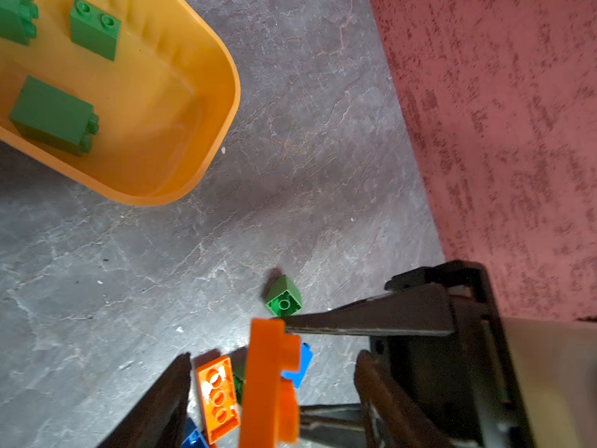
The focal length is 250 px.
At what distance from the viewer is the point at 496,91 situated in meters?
0.52

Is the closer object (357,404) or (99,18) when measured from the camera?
(357,404)

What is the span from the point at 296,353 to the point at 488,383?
3.29 inches

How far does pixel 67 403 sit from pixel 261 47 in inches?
15.86

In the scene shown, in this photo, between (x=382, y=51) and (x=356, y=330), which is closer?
(x=356, y=330)

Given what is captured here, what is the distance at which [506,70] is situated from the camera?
50.4 cm

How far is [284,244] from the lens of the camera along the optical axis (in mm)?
326

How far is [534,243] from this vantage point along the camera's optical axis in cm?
58.1

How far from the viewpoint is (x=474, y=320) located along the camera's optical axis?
0.398 ft

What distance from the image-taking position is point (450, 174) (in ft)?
2.07

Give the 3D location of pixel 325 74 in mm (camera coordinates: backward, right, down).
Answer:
(-415, 42, -227)

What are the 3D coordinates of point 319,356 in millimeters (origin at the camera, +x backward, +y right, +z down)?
(-346, 27, 167)

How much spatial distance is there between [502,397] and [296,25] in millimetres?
449

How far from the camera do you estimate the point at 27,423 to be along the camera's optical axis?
16.0cm

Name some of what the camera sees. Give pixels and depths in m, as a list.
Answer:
- orange lego (266,387): 0.078 m

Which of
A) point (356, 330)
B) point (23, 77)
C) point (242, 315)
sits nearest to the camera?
point (356, 330)

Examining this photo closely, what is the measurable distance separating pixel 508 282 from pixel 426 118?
403 mm

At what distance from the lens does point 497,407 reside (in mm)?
110
